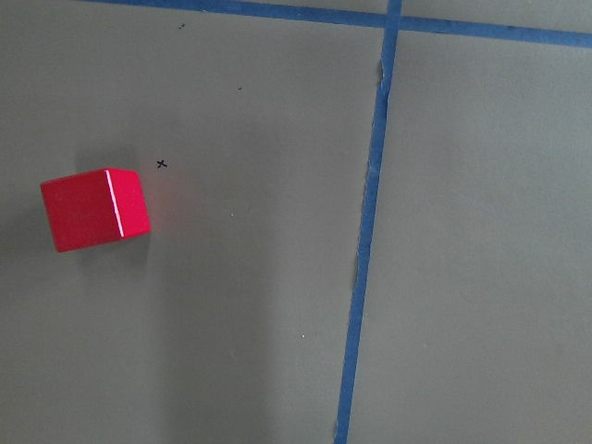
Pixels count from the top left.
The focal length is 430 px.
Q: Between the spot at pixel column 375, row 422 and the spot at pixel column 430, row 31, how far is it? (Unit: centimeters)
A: 30.0 centimetres
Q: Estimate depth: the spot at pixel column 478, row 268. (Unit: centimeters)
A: 32.4 centimetres
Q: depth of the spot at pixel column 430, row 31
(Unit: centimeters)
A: 31.3 centimetres
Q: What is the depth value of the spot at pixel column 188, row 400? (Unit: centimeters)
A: 34.2 centimetres
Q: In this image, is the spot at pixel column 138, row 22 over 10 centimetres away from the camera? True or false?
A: true
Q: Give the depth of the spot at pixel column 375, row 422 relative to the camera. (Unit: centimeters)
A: 33.6 centimetres
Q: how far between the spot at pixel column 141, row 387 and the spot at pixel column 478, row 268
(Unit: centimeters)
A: 28.1 centimetres
